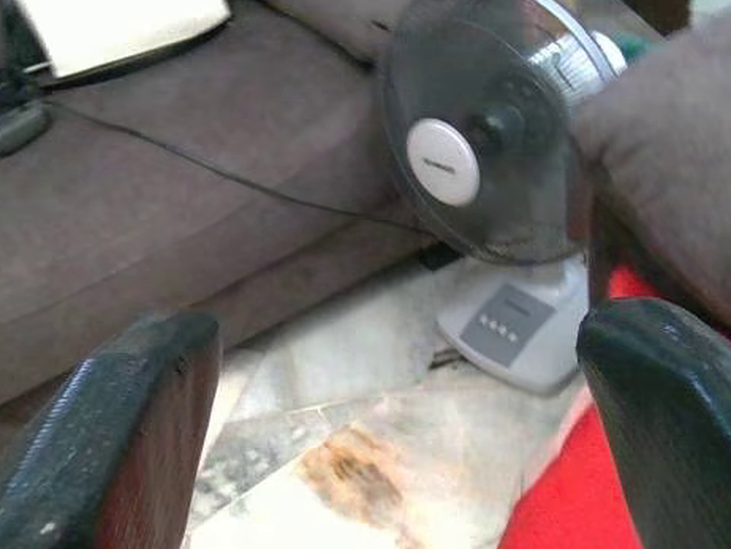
**In terms of depth, which comes first from the camera: the spot at pixel (484, 10) or the spot at pixel (423, 522)?**
It's the spot at pixel (484, 10).

**What is the distance between the camera and the spot at pixel (350, 358)? Use millimeters.**
Maybe 1016 millimeters.

**What is the distance between the camera and the spot at pixel (644, 478)? Use millimeters.**
It's 83 millimeters away.

**Can you tell me whether the standing fan @ (491, 185) or the spot at pixel (53, 317) is closer to the camera?**
the standing fan @ (491, 185)

**Could you estimate how far the spot at pixel (722, 201) is from the camera? Use millimeters.**
391 millimeters from the camera.

**Camera distance of the spot at pixel (673, 277)? Use millimeters.**
Maybe 436 millimeters.

